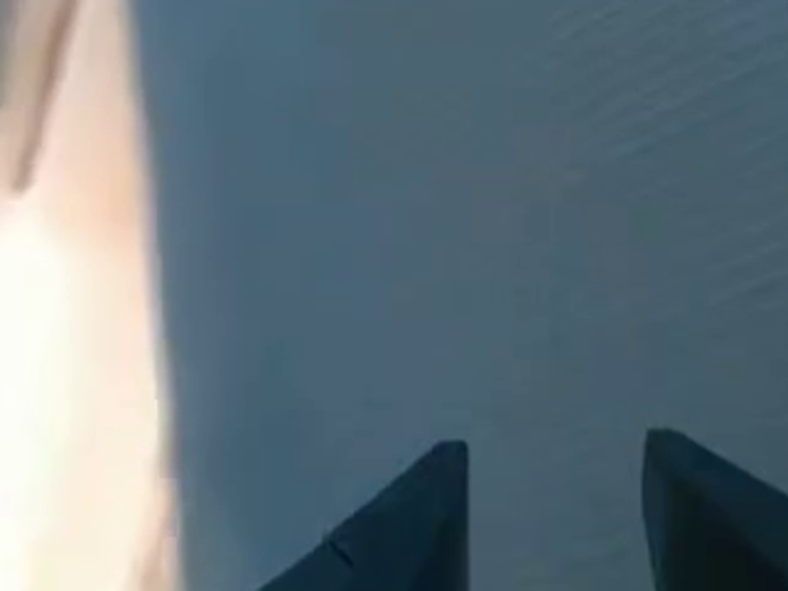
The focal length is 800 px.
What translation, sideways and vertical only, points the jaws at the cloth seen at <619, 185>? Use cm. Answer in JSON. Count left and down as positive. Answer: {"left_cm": -1.9, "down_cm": -2.9}
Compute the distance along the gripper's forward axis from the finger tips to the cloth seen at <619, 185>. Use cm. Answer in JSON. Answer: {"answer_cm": 6.8}
